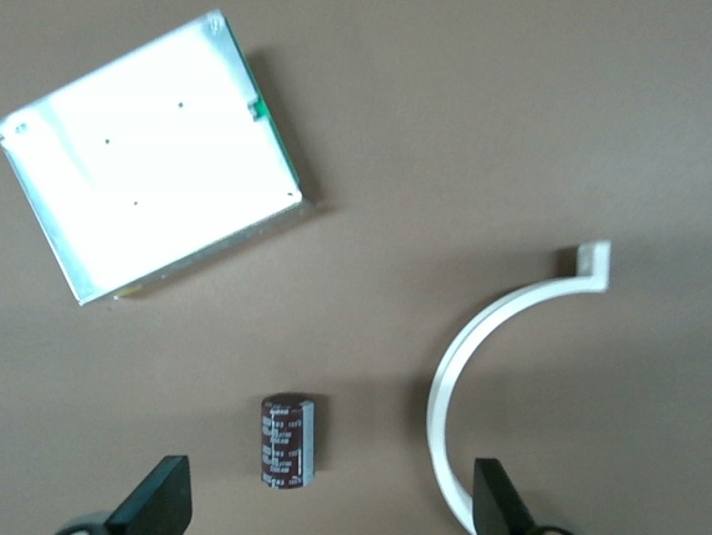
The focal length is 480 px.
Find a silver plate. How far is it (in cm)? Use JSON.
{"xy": [148, 152], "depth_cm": 23.7}
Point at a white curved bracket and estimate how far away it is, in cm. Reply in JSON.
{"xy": [459, 355], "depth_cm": 25.2}
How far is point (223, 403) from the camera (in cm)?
28.9
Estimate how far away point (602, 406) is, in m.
0.276
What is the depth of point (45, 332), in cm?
29.0
